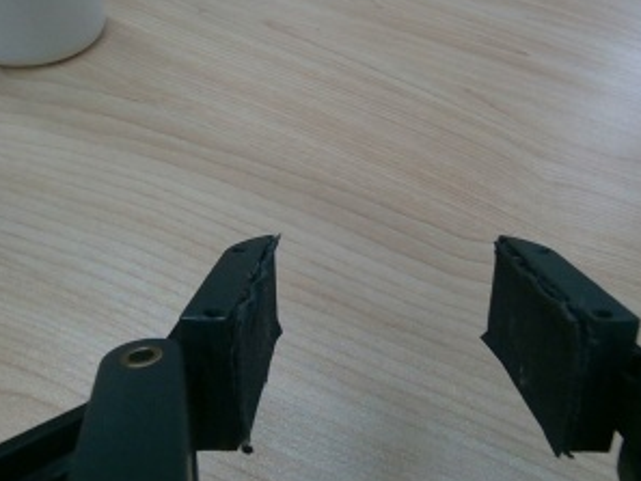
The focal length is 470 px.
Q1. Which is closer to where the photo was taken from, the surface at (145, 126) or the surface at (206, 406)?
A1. the surface at (206, 406)

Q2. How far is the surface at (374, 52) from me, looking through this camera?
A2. approx. 252 millimetres

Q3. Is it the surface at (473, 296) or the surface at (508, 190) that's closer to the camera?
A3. the surface at (473, 296)

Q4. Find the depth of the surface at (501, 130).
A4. approx. 222 millimetres

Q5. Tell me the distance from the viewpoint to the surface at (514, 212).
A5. approx. 190 millimetres

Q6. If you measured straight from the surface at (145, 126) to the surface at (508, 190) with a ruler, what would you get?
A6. approx. 156 millimetres

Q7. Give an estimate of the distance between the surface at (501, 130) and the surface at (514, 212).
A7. approx. 53 millimetres

